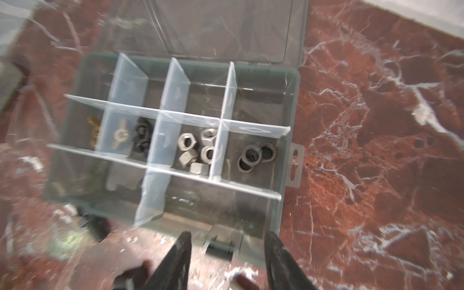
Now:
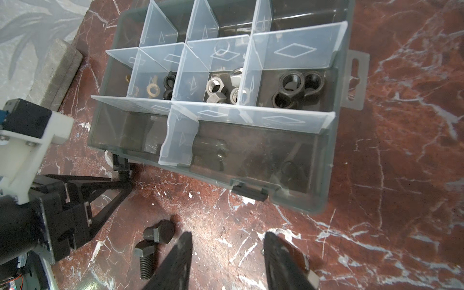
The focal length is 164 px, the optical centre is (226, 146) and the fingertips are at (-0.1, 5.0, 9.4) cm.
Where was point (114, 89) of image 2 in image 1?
[74, 132]
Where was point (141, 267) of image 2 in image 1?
out of view
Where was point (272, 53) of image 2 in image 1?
[237, 127]
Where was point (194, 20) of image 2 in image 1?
[169, 88]
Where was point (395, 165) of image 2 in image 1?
[320, 217]
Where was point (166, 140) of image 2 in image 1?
[142, 202]
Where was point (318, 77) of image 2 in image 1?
[271, 148]
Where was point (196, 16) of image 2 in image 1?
[171, 84]
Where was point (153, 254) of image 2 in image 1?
out of view
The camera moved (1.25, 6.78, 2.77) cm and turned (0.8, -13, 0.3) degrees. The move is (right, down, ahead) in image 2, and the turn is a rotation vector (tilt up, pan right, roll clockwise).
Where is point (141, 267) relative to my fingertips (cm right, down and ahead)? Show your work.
Match in image 1: out of view, so can't triangulate
Estimated depth ≈ 20.7 cm
Right of the camera ≈ -10.7 cm
Down from the camera ≈ 14.4 cm
Offset = (right, down, depth) − fingertips = (-10.7, 14.4, 20.7) − (-0.1, 5.0, 9.4) = (-10.6, 9.4, 11.3) cm
Between the fingers? no
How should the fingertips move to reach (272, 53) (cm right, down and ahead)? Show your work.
Match in image 1: (237, 127)
Lens distortion: small
Corrected for the turn = (237, 127) rotated by (-0.8, 13, -0.3) degrees = (275, 128)
Disparity in y = 128 − 53 = 75 px
Pixels from centre = 128 − 146 = -18 px
Depth = (focal length × move down − pixels from centre × move ahead) / disparity = (164 × 6.78 − (-18) × 2.77) / 75 = (1111.92 − (-49.86)) / 75 = 1161.78 / 75 = 15.5 cm
Right of the camera ≈ 4.4 cm
Down from the camera ≈ -8.2 cm
Offset = (right, down, depth) − fingertips = (4.4, -8.2, 15.5) − (-0.1, 5.0, 9.4) = (4.5, -13.2, 6.1) cm
Between the fingers? no
